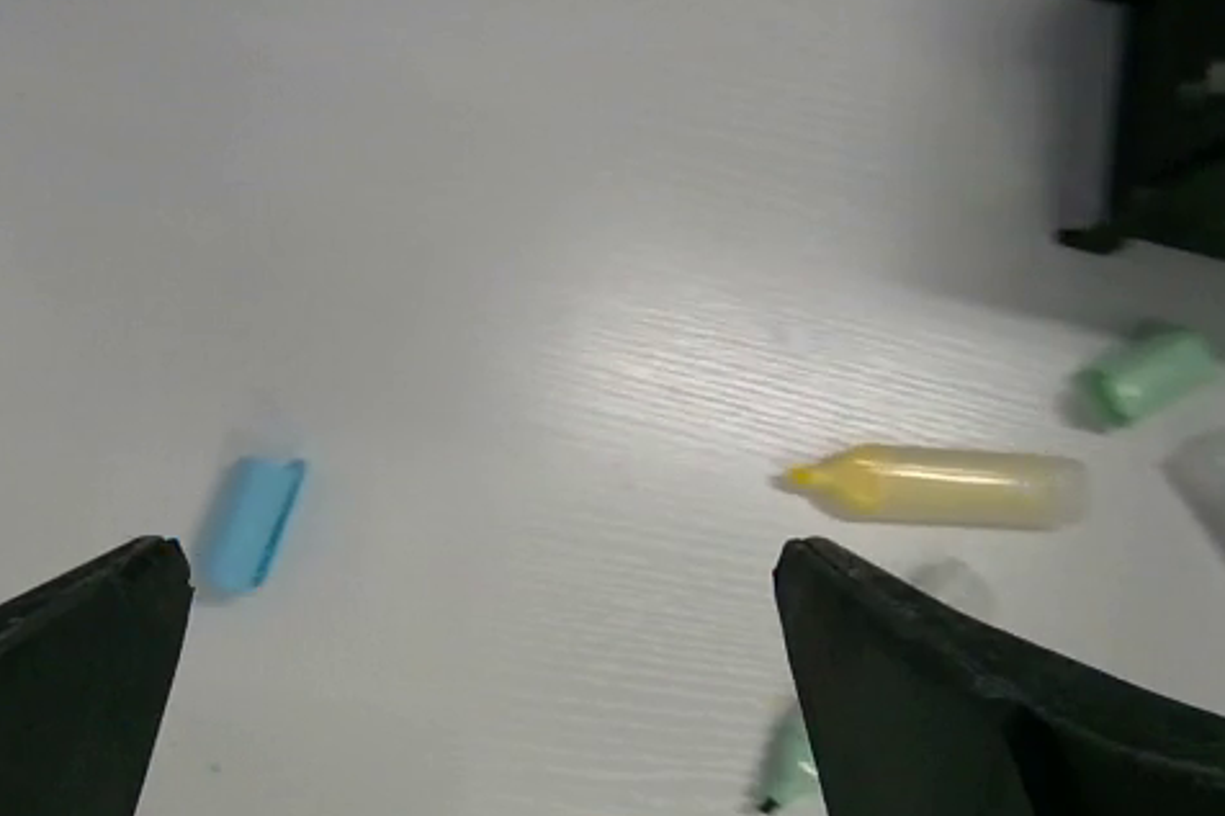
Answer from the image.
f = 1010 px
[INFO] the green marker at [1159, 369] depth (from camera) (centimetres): 33.5
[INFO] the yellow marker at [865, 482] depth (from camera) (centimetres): 32.0
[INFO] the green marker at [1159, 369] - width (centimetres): 2.4
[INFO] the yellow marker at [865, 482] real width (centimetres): 2.4
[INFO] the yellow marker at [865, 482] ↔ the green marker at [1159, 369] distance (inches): 4.4
